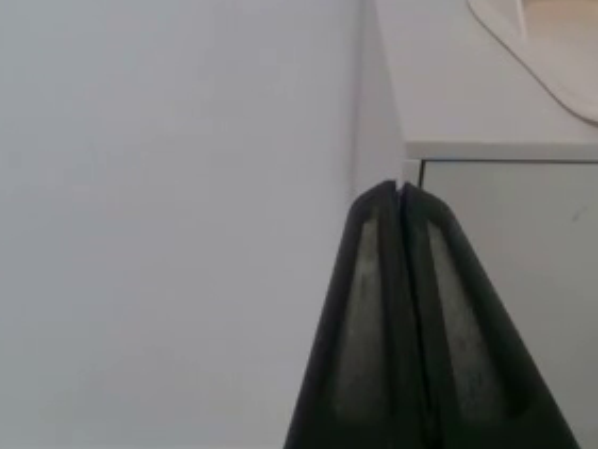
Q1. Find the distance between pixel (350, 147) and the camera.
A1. 634 millimeters

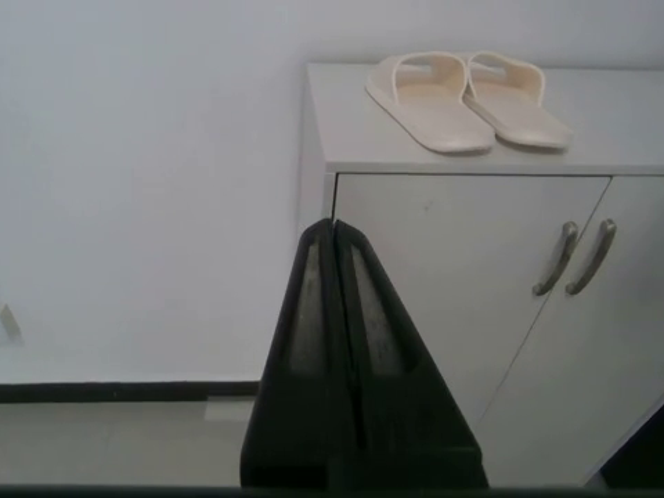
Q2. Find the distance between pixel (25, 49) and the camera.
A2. 522 millimeters

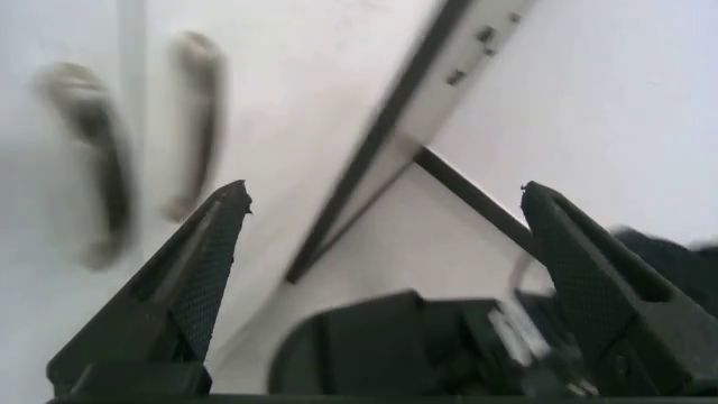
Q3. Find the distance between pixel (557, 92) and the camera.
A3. 932 millimeters

